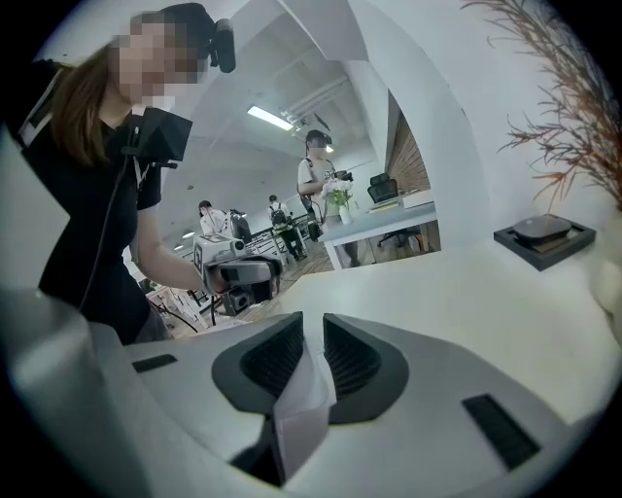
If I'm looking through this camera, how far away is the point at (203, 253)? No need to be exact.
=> Approximately 8 in
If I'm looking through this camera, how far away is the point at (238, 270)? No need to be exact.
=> Approximately 8 in
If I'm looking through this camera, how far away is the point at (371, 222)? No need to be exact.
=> Approximately 30 in
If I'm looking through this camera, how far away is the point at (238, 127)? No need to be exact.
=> Approximately 90 in
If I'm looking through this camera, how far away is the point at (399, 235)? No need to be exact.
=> Approximately 84 in
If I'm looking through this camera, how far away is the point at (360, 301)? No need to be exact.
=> Approximately 8 in
